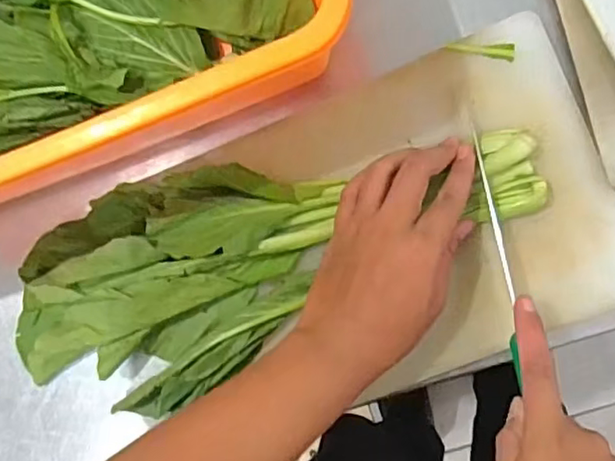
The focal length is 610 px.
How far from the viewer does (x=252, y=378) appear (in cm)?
37.1

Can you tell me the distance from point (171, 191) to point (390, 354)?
0.706 feet

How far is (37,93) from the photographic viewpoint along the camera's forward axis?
1.619 feet

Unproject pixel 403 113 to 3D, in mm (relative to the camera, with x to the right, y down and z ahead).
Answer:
(74, -91, 467)

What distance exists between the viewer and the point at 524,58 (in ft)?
1.469

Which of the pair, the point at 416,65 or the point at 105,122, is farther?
the point at 416,65

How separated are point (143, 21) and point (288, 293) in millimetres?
237

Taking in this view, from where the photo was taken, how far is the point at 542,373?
15.24 inches

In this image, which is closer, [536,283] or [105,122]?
[105,122]

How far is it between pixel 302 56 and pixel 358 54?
0.155m

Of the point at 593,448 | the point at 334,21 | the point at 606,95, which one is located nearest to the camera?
the point at 334,21

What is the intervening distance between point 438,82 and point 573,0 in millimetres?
111

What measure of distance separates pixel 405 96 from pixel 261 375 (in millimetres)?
239

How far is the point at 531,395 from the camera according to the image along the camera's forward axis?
38.8 cm

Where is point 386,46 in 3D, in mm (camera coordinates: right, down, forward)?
(62, -145, 475)

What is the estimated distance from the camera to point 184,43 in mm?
471

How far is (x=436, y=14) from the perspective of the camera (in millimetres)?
469

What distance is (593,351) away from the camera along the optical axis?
127.9 cm

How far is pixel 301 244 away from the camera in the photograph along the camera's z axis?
46.3 cm

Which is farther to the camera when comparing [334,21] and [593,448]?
[593,448]

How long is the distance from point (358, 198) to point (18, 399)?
33.8cm

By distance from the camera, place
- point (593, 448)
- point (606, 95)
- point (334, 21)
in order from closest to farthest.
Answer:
point (334, 21) → point (593, 448) → point (606, 95)

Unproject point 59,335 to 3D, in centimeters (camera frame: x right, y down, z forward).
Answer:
(-19.9, 8.4, 49.4)
